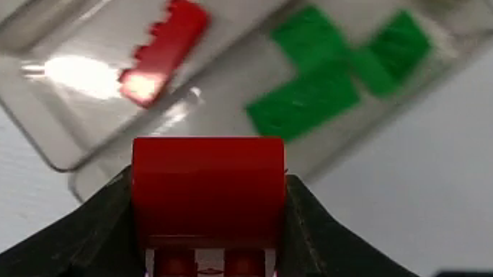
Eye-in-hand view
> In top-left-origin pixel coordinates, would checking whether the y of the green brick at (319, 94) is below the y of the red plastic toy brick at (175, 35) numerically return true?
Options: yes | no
no
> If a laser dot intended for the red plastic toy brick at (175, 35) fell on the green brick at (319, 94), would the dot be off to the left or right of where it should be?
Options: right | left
right
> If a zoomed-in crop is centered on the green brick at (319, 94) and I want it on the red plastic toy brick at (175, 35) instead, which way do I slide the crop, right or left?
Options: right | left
left
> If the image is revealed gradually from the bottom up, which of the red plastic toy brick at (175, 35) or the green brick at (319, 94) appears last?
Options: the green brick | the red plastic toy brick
the red plastic toy brick
